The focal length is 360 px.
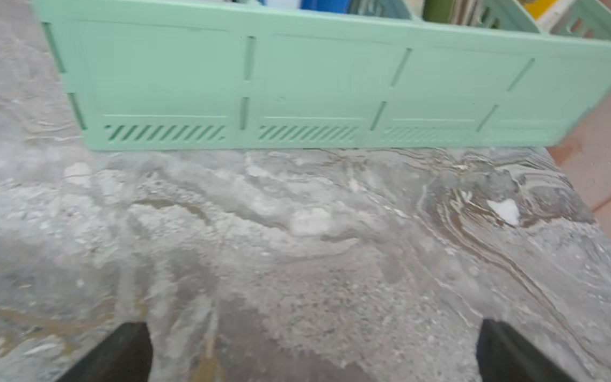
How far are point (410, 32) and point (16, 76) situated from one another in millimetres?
233

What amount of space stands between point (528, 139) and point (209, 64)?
233 millimetres

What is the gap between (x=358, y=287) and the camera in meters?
0.19

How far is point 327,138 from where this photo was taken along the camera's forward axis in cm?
21.8

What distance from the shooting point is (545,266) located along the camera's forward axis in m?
0.22

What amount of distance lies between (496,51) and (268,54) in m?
0.12

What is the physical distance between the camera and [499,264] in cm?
21.6

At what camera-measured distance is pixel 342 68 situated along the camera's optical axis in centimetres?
17.5

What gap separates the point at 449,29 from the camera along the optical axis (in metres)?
0.17

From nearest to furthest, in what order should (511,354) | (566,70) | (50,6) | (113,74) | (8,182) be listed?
(511,354) → (50,6) → (113,74) → (8,182) → (566,70)

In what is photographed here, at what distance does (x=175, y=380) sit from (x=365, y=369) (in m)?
0.08

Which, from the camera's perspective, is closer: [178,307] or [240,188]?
[178,307]

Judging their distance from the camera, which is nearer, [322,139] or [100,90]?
[100,90]

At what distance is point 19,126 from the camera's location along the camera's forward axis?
20.2 centimetres

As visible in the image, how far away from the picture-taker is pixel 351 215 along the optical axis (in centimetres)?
21.3

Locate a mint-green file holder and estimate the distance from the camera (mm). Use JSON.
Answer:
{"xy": [323, 84], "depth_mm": 182}

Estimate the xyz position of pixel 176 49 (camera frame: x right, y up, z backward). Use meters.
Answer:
(-0.057, 0.059, -0.155)

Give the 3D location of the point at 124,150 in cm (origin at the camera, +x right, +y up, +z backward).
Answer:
(-10.1, 2.3, -20.4)
